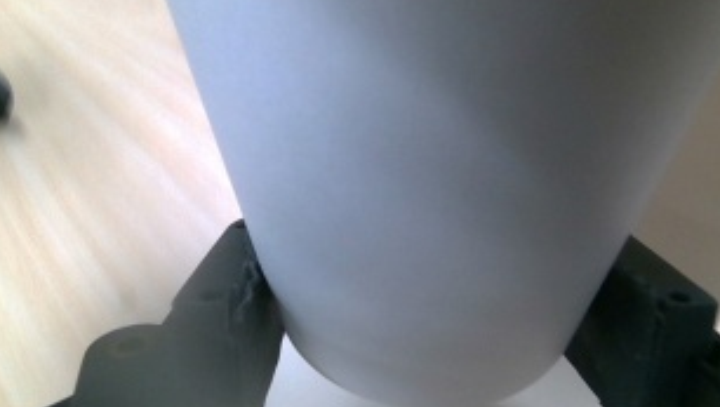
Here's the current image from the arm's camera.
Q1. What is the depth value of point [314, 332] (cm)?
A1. 7.6 centimeters

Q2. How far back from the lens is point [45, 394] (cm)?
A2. 15.4 centimeters

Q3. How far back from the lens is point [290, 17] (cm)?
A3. 4.0 centimeters

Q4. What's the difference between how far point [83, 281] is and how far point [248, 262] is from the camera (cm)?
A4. 9.9 centimeters

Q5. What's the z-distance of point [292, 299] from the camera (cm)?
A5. 7.3 centimeters

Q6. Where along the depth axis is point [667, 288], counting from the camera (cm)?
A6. 7.0 centimeters

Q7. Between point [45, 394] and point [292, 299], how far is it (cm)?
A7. 12.5 centimeters

